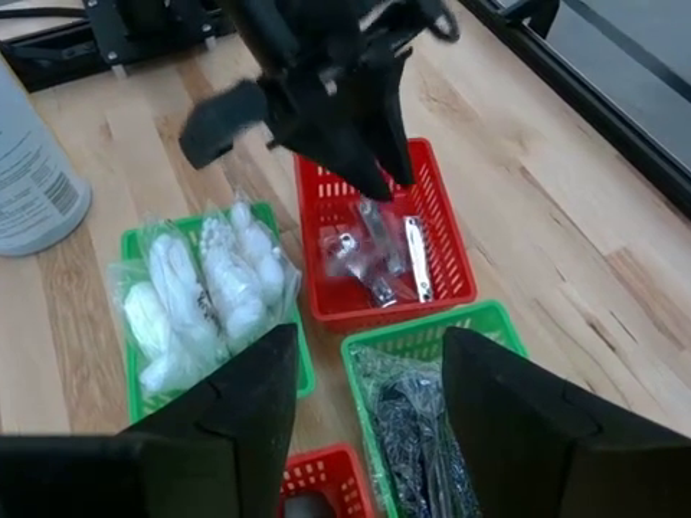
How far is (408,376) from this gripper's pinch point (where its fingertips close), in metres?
0.20

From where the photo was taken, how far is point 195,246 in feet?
1.11

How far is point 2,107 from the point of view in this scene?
0.30 metres

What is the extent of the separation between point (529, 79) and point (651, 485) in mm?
549

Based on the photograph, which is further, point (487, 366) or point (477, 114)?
point (477, 114)

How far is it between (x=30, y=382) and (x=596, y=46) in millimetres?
2362

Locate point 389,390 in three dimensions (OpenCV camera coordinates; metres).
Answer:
(0.027, 0.081, 0.286)

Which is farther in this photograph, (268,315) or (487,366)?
(268,315)

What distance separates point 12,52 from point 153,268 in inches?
13.99

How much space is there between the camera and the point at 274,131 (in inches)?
10.33

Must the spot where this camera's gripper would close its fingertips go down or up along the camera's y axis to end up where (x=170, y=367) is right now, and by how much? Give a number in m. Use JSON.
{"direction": "down", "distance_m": 0.047}

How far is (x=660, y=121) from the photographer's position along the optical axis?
71.34 inches

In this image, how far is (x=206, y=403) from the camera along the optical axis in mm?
67

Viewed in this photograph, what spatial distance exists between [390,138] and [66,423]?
0.982ft

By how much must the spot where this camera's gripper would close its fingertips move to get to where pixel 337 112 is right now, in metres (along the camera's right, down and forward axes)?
(-0.010, -0.098, 0.144)

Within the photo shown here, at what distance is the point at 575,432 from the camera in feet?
0.20

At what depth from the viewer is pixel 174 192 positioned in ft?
1.42

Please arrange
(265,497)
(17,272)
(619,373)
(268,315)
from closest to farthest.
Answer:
(265,497), (268,315), (619,373), (17,272)

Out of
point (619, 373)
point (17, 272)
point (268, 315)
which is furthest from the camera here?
point (17, 272)

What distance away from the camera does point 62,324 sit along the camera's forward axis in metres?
0.36

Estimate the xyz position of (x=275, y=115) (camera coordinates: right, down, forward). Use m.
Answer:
(-0.038, -0.078, 0.252)

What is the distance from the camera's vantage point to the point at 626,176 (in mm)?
454

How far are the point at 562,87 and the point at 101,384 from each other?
522 millimetres

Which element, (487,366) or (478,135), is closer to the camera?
(487,366)

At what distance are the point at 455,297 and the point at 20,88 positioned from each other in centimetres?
34.8

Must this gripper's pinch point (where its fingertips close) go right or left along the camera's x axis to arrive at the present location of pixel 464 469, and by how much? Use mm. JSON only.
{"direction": "right", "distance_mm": 59}

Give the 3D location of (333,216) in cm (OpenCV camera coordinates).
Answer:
(-1.1, -3.8, 41.9)
